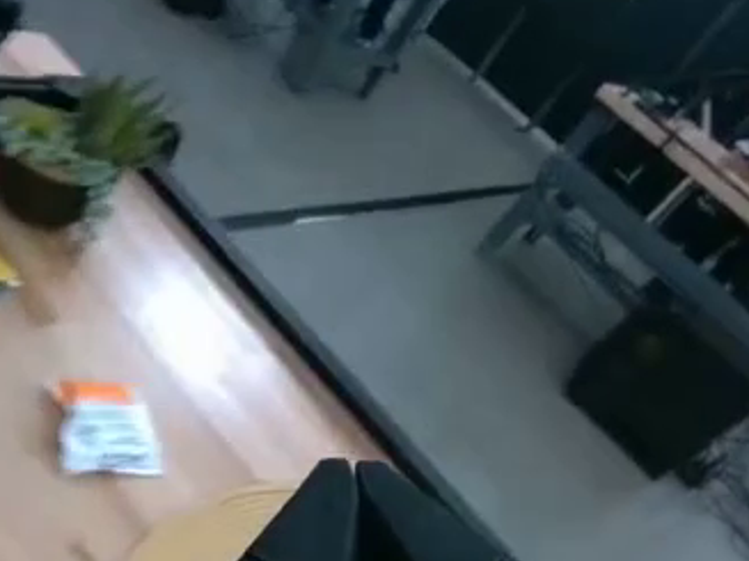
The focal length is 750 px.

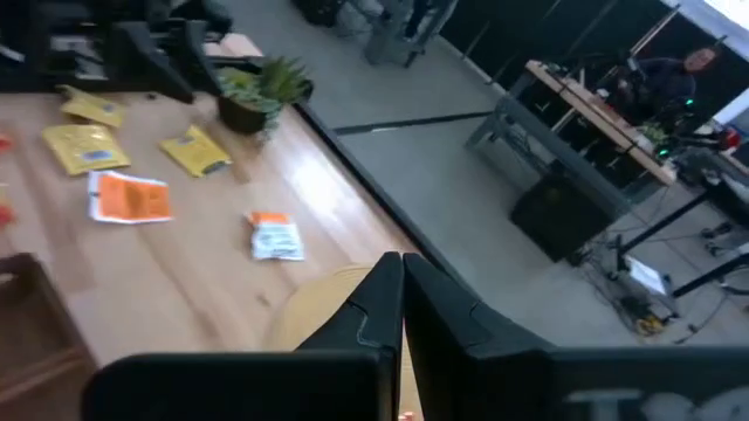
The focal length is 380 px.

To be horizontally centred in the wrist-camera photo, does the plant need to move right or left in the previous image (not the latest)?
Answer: right
